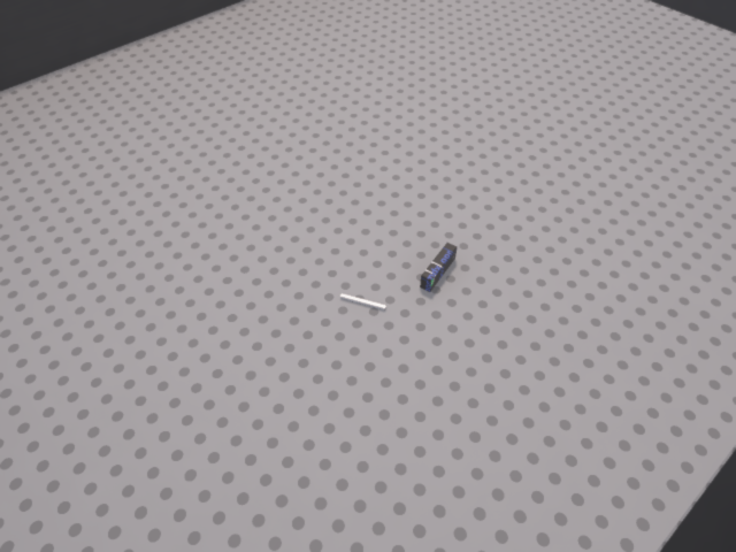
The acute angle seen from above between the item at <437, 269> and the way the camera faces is 35°.
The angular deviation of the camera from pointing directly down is 39°.
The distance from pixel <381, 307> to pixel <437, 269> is 63 mm.
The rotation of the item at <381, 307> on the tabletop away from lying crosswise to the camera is 19°.
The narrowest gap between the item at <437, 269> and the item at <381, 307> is 39 mm.
